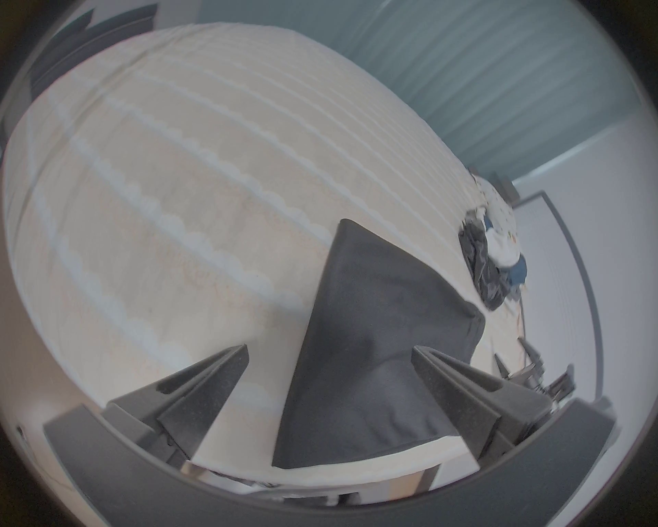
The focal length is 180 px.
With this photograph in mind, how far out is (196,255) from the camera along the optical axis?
0.383ft

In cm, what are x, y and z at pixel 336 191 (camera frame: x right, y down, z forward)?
(1.0, -8.9, 21.1)

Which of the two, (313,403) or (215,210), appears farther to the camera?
(215,210)

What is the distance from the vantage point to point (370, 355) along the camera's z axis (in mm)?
147

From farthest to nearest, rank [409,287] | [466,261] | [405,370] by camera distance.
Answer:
1. [466,261]
2. [409,287]
3. [405,370]

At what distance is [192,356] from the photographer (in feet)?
0.308

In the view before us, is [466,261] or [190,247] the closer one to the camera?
[190,247]

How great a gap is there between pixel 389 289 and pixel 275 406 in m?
0.150

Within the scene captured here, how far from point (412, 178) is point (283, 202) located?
0.313m

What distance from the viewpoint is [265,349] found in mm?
120

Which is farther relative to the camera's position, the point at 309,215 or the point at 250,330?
the point at 309,215

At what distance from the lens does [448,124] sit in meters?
0.971

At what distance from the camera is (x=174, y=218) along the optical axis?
114 millimetres

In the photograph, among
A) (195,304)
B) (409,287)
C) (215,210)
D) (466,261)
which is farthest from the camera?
(466,261)

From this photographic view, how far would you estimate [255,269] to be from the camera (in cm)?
13.7

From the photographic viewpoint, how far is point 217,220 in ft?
0.434

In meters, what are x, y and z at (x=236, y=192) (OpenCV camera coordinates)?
(-0.085, -0.066, 0.147)

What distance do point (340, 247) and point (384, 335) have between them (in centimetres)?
9.5

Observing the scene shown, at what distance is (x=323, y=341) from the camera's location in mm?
133

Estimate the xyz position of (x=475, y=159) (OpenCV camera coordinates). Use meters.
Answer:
(1.253, -0.890, 1.106)

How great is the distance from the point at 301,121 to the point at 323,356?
0.999ft

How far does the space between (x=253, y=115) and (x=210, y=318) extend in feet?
0.822

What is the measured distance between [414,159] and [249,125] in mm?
409
